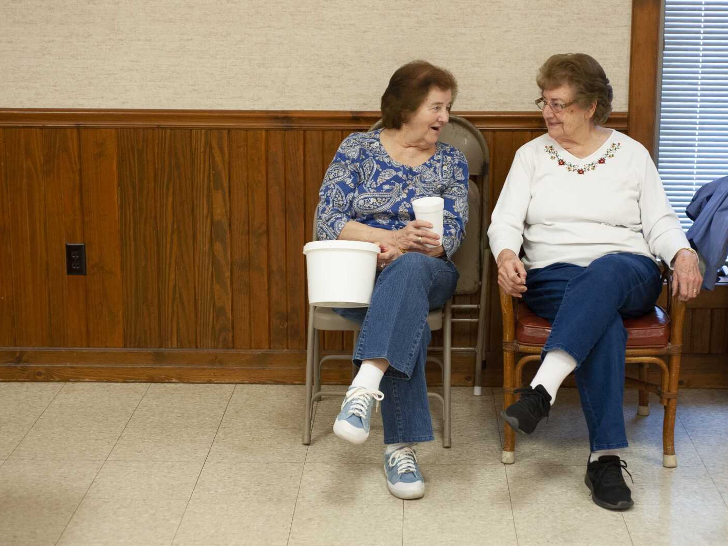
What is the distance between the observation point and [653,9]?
2.94m

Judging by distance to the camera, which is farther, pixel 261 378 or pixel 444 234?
pixel 261 378

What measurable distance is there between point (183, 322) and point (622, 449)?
1.58 meters

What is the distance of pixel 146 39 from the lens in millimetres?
3050

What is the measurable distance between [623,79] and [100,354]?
2.08m

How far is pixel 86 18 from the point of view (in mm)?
3044

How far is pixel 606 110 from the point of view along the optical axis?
2.68m

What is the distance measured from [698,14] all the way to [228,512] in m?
2.23

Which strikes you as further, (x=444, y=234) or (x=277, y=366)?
(x=277, y=366)

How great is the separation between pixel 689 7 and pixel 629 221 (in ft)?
2.92

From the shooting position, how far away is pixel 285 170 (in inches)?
123

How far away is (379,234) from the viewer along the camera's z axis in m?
2.60

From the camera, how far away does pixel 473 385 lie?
10.5 feet

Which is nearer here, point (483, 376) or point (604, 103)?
point (604, 103)

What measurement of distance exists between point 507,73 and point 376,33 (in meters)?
0.46

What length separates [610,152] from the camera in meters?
2.67

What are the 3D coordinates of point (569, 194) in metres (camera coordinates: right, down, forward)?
(0.61, -0.23, 2.65)

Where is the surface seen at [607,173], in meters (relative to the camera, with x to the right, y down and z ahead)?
(0.73, -0.30, 2.65)

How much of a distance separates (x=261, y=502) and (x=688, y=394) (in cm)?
160

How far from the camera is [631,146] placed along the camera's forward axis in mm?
2688

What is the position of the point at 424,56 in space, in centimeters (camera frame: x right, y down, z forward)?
(20, -73, 302)
